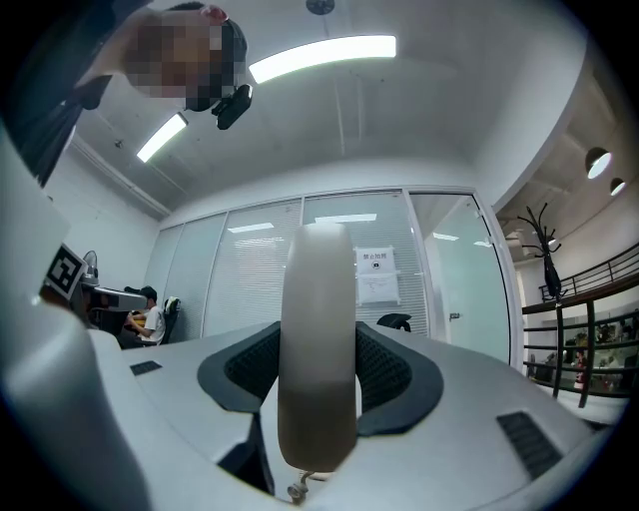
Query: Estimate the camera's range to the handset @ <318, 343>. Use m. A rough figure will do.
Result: 0.08m
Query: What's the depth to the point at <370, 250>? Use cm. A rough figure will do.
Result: 124cm
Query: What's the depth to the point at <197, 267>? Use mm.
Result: 1635mm
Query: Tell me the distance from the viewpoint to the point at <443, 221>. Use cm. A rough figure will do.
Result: 122cm
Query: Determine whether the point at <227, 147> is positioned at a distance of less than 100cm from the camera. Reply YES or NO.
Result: NO
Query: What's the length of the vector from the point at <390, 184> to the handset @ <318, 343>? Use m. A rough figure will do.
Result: 1.73m
